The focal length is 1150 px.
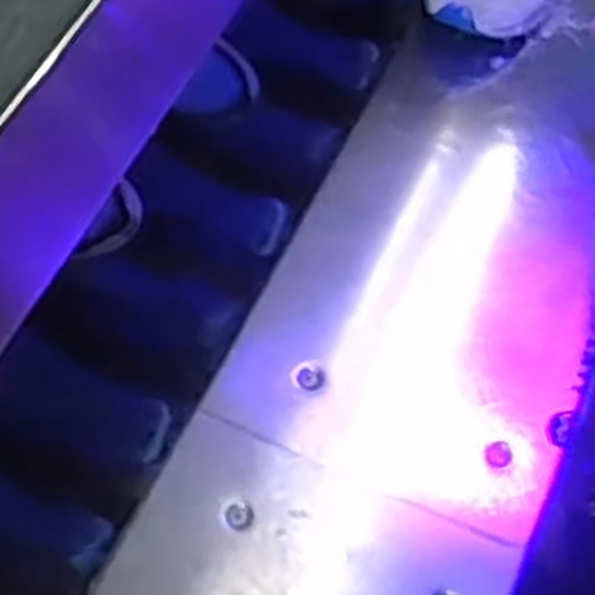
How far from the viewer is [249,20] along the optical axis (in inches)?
39.67

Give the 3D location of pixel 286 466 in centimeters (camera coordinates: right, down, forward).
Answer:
(-0.7, 11.1, 77.6)

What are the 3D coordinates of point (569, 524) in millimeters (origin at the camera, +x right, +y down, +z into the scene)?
(219, 181, 937)

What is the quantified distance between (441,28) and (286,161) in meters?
0.178

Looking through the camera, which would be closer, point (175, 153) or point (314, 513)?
point (314, 513)

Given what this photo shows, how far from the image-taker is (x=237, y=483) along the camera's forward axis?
76.6cm

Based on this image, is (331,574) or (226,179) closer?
(331,574)

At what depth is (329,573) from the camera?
0.744 metres

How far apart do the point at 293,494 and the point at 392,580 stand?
84mm

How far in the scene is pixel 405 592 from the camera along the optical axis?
738 mm

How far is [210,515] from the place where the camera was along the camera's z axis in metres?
0.756

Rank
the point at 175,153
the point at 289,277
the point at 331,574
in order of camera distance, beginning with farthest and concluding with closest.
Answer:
the point at 175,153 → the point at 289,277 → the point at 331,574

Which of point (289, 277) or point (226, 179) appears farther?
point (226, 179)

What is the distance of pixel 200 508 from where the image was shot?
75.9cm

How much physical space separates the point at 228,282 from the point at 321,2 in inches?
13.36

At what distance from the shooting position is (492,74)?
3.143 ft

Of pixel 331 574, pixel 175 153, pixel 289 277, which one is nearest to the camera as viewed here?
pixel 331 574

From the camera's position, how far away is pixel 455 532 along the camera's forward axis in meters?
0.754

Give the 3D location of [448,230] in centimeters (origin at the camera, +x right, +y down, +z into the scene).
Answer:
(21.1, -9.4, 159.4)

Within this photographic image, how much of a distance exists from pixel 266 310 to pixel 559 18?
382mm

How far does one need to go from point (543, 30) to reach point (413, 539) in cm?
46.9

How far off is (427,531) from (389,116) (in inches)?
13.09

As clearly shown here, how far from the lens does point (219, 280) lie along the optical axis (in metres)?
0.944
